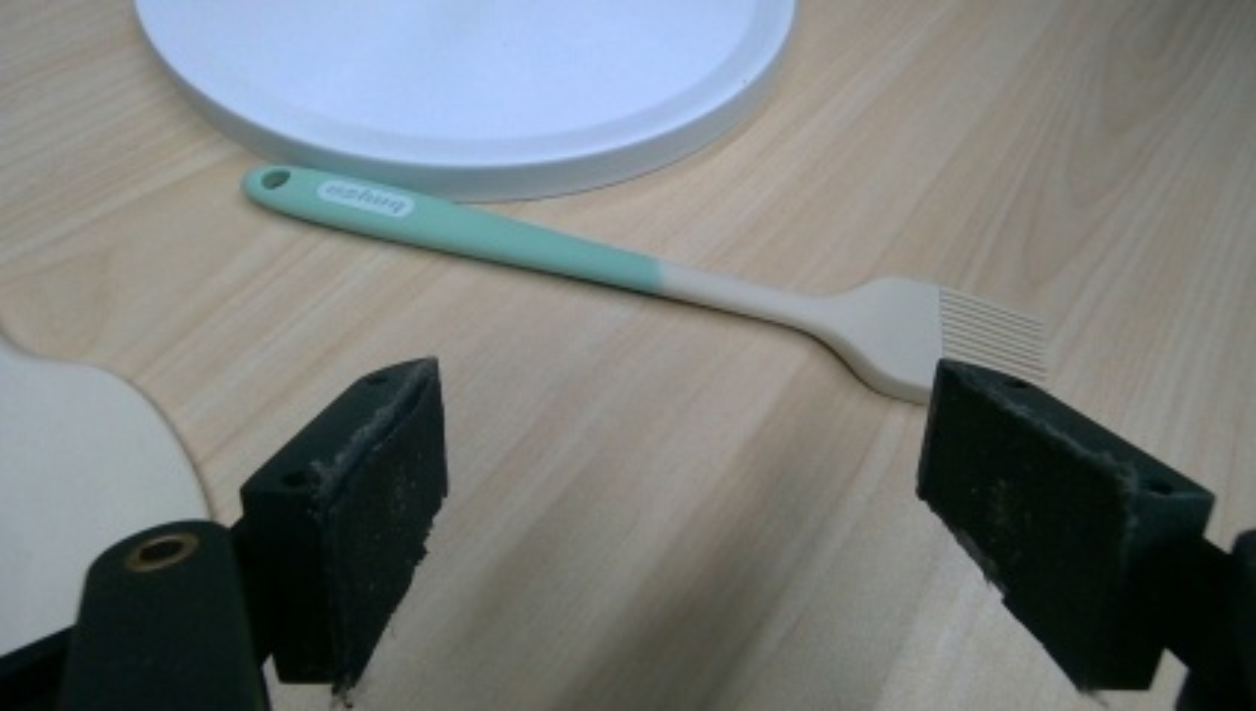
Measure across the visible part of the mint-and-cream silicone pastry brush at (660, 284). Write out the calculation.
True size ≈ 20.0 cm
Opposite edges: (247, 193), (1045, 370)
Apparent size = sqrt((1045 - 247)^2 + (370 - 193)^2) = 817 px
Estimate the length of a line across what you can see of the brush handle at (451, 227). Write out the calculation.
True size ≈ 14.4 cm
Opposite edges: (243, 181), (813, 307)
Apparent size = sqrt((813 - 243)^2 + (307 - 181)^2) = 584 px
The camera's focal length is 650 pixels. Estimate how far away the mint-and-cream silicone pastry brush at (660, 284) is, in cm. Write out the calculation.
Distance = focal length * true size / apparent size = 650 * 20.0 / 817 = 15.9 cm
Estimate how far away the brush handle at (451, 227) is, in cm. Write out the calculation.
Distance = focal length * true size / apparent size = 650 * 14.4 / 584 = 16.0 cm
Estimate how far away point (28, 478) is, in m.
0.125
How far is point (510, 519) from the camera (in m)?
0.130
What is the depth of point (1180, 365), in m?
0.164
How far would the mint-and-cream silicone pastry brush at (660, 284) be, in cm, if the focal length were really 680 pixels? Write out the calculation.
Distance = focal length * true size / apparent size = 680 * 20.0 / 817 = 16.6 cm
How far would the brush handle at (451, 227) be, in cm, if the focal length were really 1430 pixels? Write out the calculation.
Distance = focal length * true size / apparent size = 1430 * 14.4 / 584 = 35.3 cm
